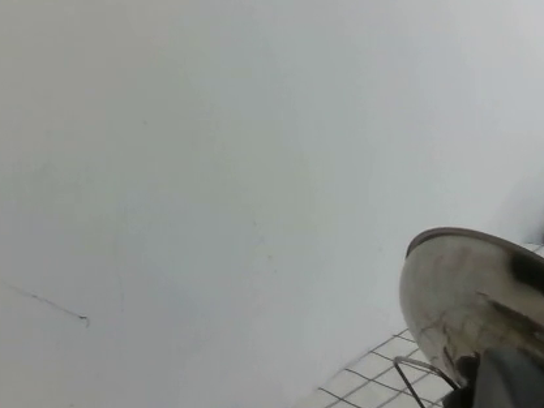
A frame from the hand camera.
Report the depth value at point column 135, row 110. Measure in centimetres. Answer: About 60.4 cm.
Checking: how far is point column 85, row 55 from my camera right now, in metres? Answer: 0.564 m from the camera.
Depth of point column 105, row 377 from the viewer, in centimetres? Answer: The depth is 63.3 cm.
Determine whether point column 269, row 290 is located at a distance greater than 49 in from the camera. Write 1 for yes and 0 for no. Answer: 0
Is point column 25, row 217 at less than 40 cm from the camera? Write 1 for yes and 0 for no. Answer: 0
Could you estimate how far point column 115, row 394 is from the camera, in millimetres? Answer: It's about 645 mm away.
